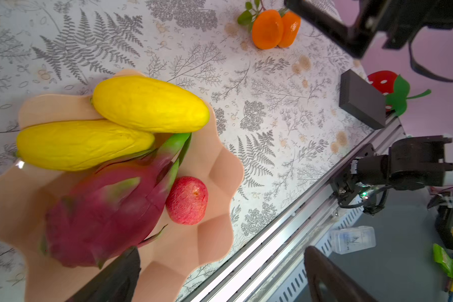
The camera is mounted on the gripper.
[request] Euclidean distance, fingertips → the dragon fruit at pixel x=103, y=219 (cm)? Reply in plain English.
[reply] roughly 11.7 centimeters
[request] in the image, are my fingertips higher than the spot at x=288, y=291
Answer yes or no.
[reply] Yes.
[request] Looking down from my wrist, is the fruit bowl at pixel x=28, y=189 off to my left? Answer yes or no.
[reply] yes
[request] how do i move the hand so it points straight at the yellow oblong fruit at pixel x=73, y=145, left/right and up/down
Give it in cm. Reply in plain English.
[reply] I'd say 14.6 centimeters to the left and 2.3 centimeters up.
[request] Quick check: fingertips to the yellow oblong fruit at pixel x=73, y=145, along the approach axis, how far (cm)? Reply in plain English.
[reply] 9.3 centimeters.
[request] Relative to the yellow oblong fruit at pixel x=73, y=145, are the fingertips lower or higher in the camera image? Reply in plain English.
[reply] The fingertips are lower in the camera image.
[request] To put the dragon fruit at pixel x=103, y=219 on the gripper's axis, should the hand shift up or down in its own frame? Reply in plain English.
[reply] For pointing at the dragon fruit at pixel x=103, y=219, the required vertical shift in the gripper's own frame is down.
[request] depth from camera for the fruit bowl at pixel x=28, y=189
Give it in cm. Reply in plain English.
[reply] It's roughly 16.5 centimeters from the lens.
